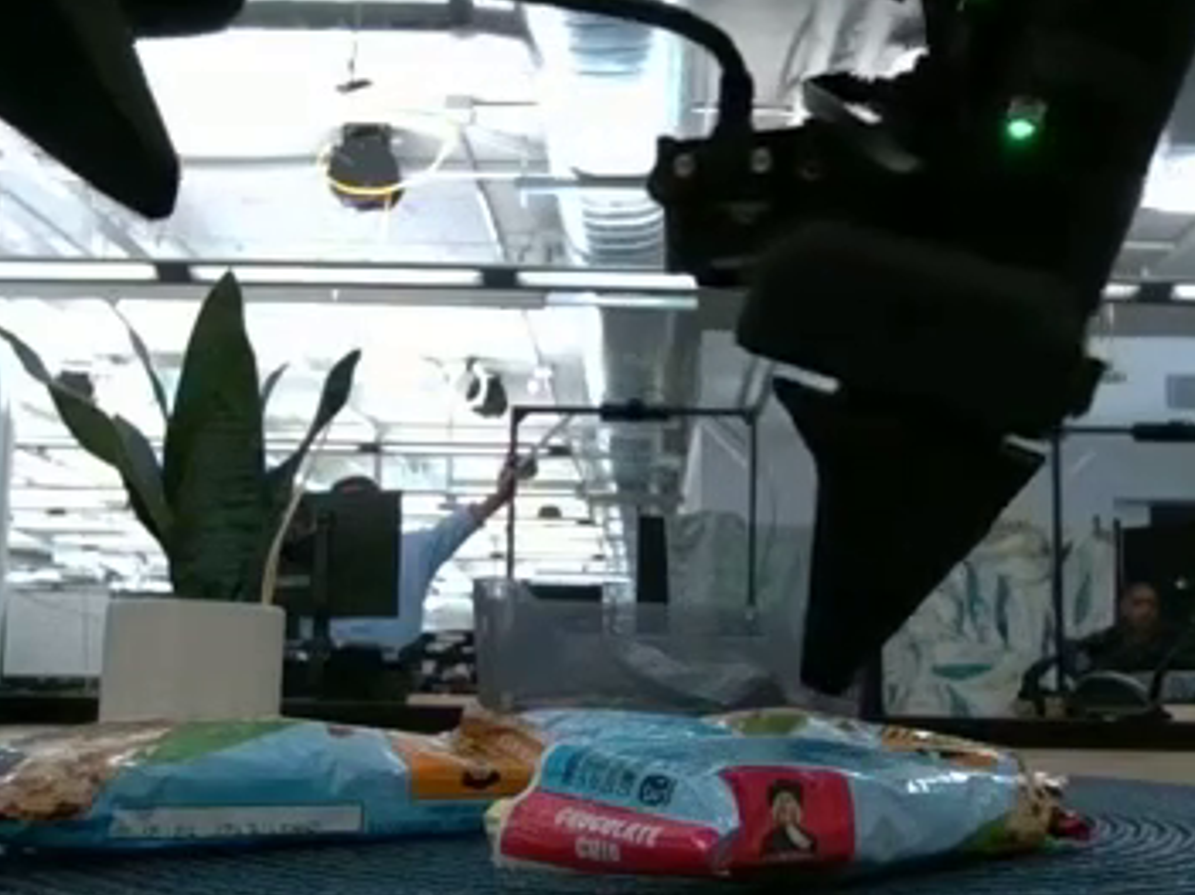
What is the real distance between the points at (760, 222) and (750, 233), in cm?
0.4
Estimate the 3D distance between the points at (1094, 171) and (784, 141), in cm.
6.8
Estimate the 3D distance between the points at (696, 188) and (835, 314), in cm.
7.4
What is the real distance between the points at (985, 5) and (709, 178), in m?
0.071
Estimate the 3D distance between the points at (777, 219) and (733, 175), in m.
0.018
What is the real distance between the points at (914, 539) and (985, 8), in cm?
11.8
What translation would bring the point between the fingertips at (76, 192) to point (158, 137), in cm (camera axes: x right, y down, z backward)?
0.9, -1.1, -0.7
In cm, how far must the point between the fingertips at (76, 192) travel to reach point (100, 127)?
1.9
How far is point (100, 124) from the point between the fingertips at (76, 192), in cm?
1.9
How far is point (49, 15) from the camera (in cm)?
17.7
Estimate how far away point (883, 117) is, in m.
0.254
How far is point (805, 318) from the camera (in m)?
0.197
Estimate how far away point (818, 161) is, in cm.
25.1
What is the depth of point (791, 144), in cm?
25.2
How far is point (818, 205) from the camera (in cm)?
25.8
